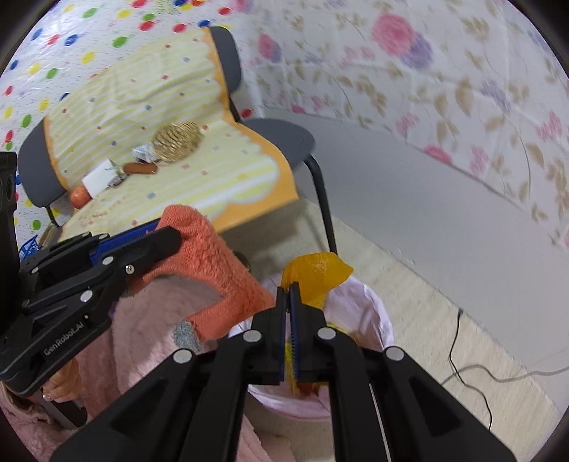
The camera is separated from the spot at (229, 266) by 6 in.
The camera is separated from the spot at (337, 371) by 2 in.
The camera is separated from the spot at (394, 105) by 16 in.
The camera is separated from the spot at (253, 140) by 15 in.
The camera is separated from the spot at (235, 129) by 19 in.
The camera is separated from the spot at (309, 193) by 37 in.
